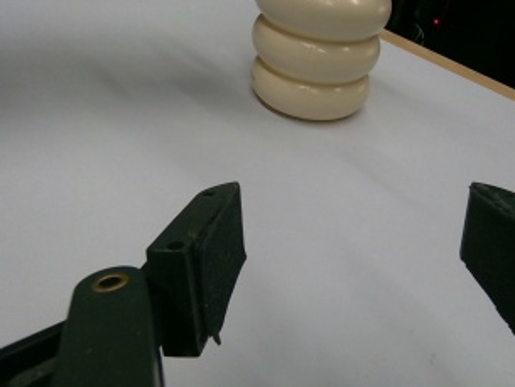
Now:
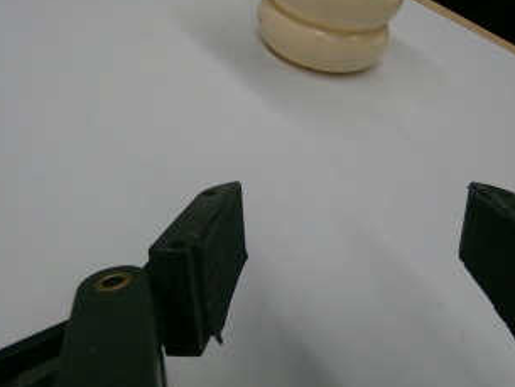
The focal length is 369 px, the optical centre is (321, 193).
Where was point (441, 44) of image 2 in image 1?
[425, 87]
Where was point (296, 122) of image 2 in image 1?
[284, 168]
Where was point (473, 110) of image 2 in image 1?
[455, 147]
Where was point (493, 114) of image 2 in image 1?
[475, 149]
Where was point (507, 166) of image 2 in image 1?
hidden
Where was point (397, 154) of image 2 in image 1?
[380, 193]
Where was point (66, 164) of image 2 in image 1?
[76, 218]
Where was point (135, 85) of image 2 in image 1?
[140, 143]
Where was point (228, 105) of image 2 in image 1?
[223, 156]
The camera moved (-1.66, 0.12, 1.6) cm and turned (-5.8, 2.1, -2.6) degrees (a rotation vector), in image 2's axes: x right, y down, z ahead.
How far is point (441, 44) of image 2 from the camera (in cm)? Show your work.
Match in image 1: (425, 87)
Lens distortion: small
With the camera's turn undone = (425, 87) rotated by (5.8, -2.1, 2.6) degrees = (419, 51)
Parallax in x = 419 - 441 = -22 px
Pixels from centre = 419 - 321 = 98 px
Depth = (focal length × move right - pixels from centre × move ahead) / parallax = (369 × (-1.66) - 98 × 1.6) / (-22) = (-612.54 - 156.8) / (-22) = -769.34 / (-22) = 35.0 cm
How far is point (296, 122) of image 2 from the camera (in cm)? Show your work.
Match in image 1: (284, 168)
Lens distortion: small
With the camera's turn undone = (284, 168) rotated by (5.8, -2.1, 2.6) degrees = (272, 128)
Parallax in x = 272 - 296 = -24 px
Pixels from centre = 272 - 321 = -49 px
Depth = (focal length × move right - pixels from centre × move ahead) / parallax = (369 × (-1.66) - (-49) × 1.6) / (-24) = (-612.54 - (-78.4)) / (-24) = -534.14 / (-24) = 22.3 cm
